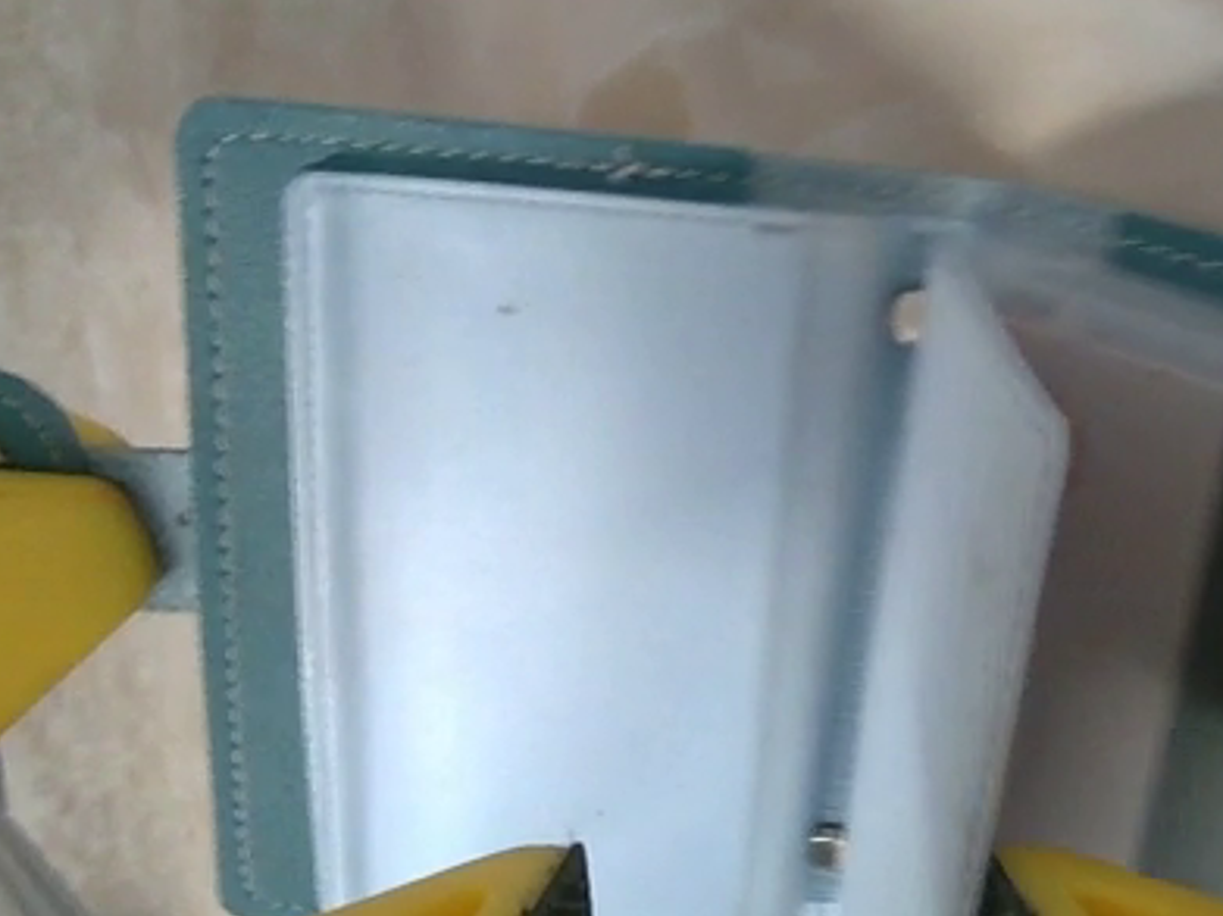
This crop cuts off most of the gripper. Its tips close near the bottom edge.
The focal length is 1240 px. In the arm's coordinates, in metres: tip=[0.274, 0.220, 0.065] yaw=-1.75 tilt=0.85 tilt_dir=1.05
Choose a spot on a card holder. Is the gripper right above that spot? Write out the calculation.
Card holder: pixel (530, 526)
Going straight down, the gripper lands at: (1075, 751)
Gap right in the picture ≈ -0.050 m
Gap up in the picture ≈ 0.018 m
Picture right, in the arm's axes = (cos(yaw), sin(yaw)) = (cos(-1.75), sin(-1.75)) = (-0.178, -0.984)
Picture up, in the arm's axes = (-sin(yaw), cos(yaw)) = (0.984, -0.178)
Move = gap right × picture right + gap up × picture up = -0.050 × (-0.178, -0.984) + 0.018 × (0.984, -0.178) = (0.027, 0.046) m
New position = tip + move = (0.274, 0.220) + (0.027, 0.046) = (0.301, 0.266) m
Distance to move = √(0.027² + 0.046²) = 0.053 m
Lined up (within 0.02 m)? 0.053 ≥ 0.02, so no
